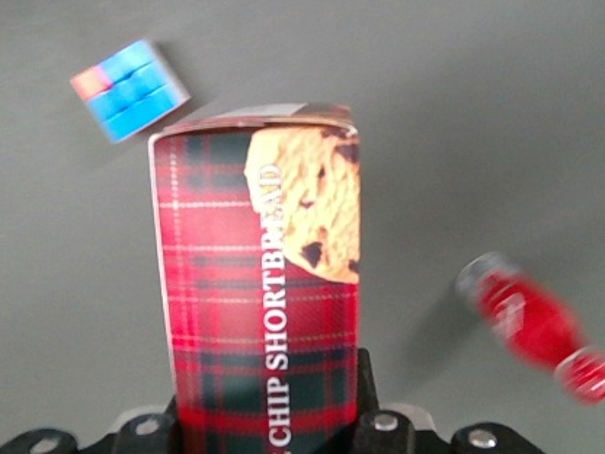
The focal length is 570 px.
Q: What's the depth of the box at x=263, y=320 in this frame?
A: 11.6 cm
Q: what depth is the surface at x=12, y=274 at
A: 50.2 cm
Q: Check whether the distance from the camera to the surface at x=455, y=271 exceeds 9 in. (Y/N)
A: Y
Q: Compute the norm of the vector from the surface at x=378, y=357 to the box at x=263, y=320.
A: 46.4 cm
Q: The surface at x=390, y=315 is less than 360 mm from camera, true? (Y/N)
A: N
